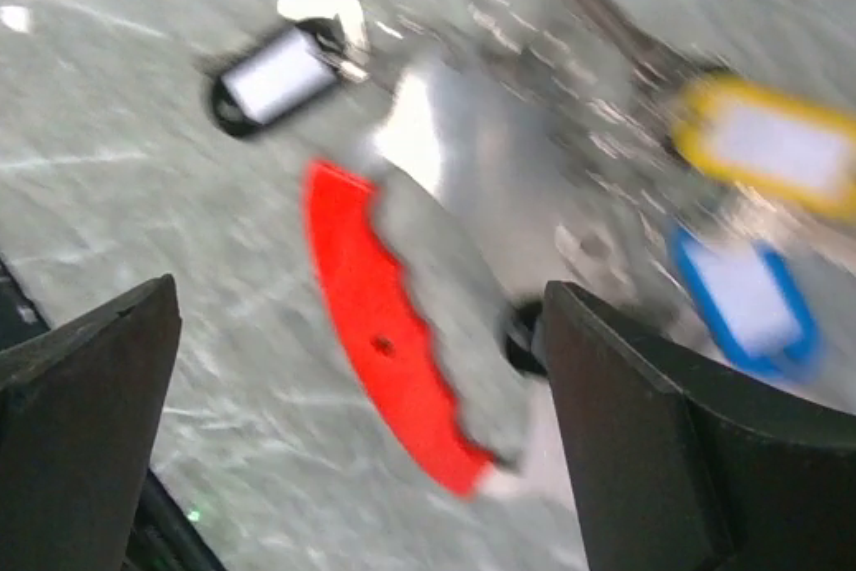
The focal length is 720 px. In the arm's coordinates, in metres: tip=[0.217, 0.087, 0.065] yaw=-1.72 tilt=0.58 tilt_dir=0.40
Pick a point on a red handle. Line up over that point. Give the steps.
Red handle: at (381, 329)
Spot straight below the gripper: (434, 203)
Offset right in the image ≈ -0.015 m
Offset up in the image ≈ -0.042 m
Image right, in the arm's axes = (cos(yaw), sin(yaw)) = (cos(-1.72), sin(-1.72)) = (-0.149, -0.989)
Image up, in the arm's axes = (-sin(yaw), cos(yaw)) = (0.989, -0.149)
Move = offset right * image right + offset up * image up = -0.015 * (-0.149, -0.989) + (-0.042) * (0.989, -0.149) = (-0.039, 0.021) m
Goal = tip + move = (0.217, 0.087) + (-0.039, 0.021) = (0.178, 0.108) m
Distance to move = sqrt((-0.039)^2 + 0.021^2) = 0.044 m
Lined up to begin with (within 0.02 m)? 0.044 >= 0.02, so no
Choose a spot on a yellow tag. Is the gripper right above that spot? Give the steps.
Yellow tag: at (761, 139)
Spot straight below the gripper: (434, 203)
Offset right in the image ≈ 0.079 m
Offset up in the image ≈ 0.028 m
Image right, in the arm's axes = (cos(yaw), sin(yaw)) = (cos(-1.72), sin(-1.72)) = (-0.149, -0.989)
Image up, in the arm's axes = (-sin(yaw), cos(yaw)) = (0.989, -0.149)
Move = offset right * image right + offset up * image up = 0.079 * (-0.149, -0.989) + 0.028 * (0.989, -0.149) = (0.016, -0.082) m
Goal = tip + move = (0.217, 0.087) + (0.016, -0.082) = (0.233, 0.005) m
Distance to move = sqrt(0.016^2 + (-0.082)^2) = 0.084 m
Lined up (within 0.02 m)? 0.084 >= 0.02, so no
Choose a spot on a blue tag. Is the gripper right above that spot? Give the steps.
Blue tag: at (756, 312)
Spot straight below the gripper: (434, 203)
Offset right in the image ≈ 0.084 m
Offset up in the image ≈ -0.016 m
Image right, in the arm's axes = (cos(yaw), sin(yaw)) = (cos(-1.72), sin(-1.72)) = (-0.149, -0.989)
Image up, in the arm's axes = (-sin(yaw), cos(yaw)) = (0.989, -0.149)
Move = offset right * image right + offset up * image up = 0.084 * (-0.149, -0.989) + (-0.016) * (0.989, -0.149) = (-0.028, -0.081) m
Goal = tip + move = (0.217, 0.087) + (-0.028, -0.081) = (0.189, 0.006) m
Distance to move = sqrt((-0.028)^2 + (-0.081)^2) = 0.086 m
Lined up (within 0.02 m)? 0.086 >= 0.02, so no
